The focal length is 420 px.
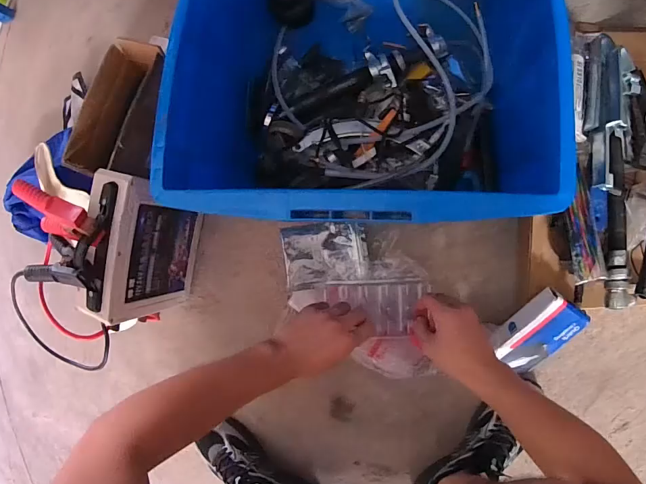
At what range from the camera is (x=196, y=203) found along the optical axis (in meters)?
0.387

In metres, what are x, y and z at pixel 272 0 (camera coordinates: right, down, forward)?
(-0.100, -0.405, 0.622)

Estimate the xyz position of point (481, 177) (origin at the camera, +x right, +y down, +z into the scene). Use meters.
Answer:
(0.230, -0.094, 0.574)

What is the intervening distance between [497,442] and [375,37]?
0.696 meters

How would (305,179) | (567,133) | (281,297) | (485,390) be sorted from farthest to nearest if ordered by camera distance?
1. (281,297)
2. (305,179)
3. (485,390)
4. (567,133)

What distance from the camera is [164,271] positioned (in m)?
0.621

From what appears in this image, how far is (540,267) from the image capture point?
1.892 feet

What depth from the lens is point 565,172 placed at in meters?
0.331

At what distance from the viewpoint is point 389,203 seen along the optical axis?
37.0 cm

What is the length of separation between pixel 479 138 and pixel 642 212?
307mm

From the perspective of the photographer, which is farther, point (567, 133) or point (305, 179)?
point (305, 179)

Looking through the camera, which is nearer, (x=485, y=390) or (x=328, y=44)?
(x=485, y=390)

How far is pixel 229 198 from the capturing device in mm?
384

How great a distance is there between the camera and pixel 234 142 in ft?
1.795

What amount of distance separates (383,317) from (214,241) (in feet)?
1.031

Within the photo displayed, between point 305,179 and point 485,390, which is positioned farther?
point 305,179

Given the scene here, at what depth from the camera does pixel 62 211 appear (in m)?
0.456

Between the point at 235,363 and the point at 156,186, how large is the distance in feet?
0.670

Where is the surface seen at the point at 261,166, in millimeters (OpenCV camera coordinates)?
(-103, -122, 673)

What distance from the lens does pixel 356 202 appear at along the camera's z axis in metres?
0.377

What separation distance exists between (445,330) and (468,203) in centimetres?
22.1

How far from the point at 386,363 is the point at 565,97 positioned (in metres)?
0.484

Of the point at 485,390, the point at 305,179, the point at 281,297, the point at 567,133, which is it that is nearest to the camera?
the point at 567,133
